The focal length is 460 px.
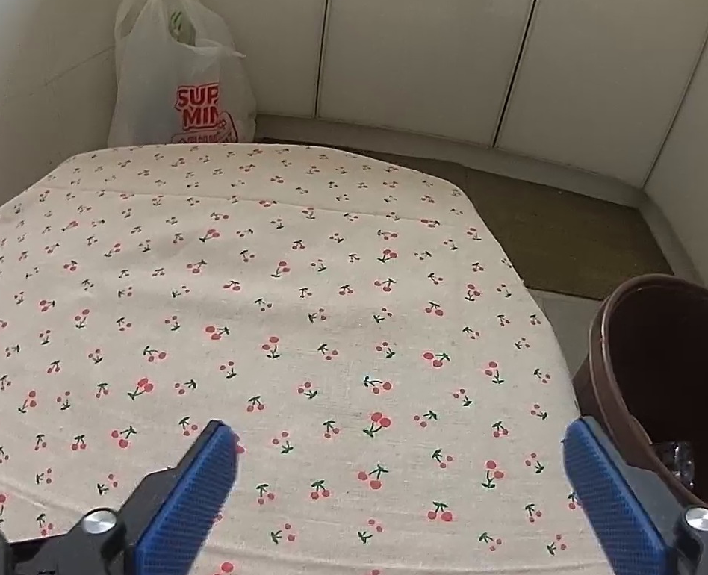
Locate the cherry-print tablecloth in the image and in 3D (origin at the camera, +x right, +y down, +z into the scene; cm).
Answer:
(261, 334), at (-6.3, 3.1, 31.0)

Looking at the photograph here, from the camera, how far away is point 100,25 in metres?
0.660

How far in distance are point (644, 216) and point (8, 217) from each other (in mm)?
1255

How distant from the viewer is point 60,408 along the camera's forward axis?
0.813 ft

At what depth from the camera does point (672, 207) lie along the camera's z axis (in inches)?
32.36

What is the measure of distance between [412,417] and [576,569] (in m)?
0.138

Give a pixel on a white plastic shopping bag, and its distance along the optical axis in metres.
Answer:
(179, 72), 0.725 metres

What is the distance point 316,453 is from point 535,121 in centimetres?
89.8

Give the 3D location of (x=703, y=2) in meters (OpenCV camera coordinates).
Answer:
(0.704, -0.615, 0.610)

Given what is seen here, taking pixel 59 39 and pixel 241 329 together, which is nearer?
pixel 241 329

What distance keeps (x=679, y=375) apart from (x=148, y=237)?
21.54 inches

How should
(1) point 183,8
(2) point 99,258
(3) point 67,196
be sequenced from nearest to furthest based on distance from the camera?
(2) point 99,258 < (3) point 67,196 < (1) point 183,8

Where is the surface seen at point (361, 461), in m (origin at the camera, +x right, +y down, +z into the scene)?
(0.003, 0.098, 0.248)

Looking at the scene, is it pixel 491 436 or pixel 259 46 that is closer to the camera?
pixel 491 436

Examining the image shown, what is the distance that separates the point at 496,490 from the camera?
23.8 cm

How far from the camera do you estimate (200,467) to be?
92mm

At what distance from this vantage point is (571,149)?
93.3 cm

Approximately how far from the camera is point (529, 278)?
0.777 metres

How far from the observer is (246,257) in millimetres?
364
